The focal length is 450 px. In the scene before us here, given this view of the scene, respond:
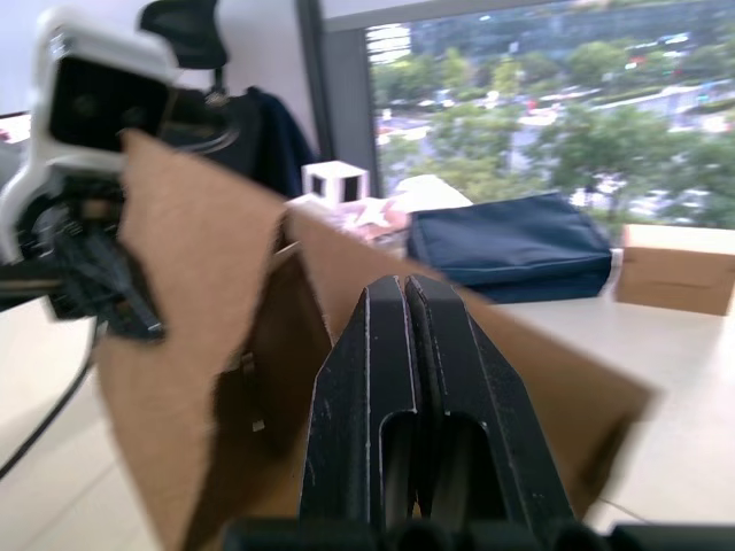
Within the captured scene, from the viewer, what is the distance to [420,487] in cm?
6.6

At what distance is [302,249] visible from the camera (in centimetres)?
10.5

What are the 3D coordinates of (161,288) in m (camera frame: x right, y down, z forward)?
(-0.067, 0.004, 0.145)

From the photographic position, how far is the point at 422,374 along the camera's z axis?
0.225 feet

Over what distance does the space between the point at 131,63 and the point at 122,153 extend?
3.9 centimetres

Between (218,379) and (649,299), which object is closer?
(218,379)

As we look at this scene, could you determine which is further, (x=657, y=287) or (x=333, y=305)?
(x=657, y=287)

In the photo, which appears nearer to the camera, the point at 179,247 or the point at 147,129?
the point at 179,247

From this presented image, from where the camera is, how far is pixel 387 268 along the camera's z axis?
4.34 inches

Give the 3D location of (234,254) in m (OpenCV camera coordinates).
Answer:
(-0.034, -0.005, 0.116)

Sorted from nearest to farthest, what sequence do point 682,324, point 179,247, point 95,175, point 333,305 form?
point 333,305
point 179,247
point 95,175
point 682,324

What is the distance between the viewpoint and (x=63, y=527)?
12.32 inches

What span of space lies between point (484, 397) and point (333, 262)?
2.06 inches

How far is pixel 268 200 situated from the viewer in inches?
4.28

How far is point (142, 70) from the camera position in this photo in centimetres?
18.1

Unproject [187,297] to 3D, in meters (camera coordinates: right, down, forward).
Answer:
(-0.053, 0.007, 0.133)

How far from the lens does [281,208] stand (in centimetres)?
10.5

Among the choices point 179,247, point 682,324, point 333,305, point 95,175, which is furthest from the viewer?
point 682,324

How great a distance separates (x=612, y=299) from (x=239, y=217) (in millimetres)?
515

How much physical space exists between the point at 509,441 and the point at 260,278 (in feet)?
0.225

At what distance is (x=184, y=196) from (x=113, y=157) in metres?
0.079

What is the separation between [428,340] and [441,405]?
0.040ft

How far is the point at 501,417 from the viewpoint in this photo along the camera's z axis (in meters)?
0.062
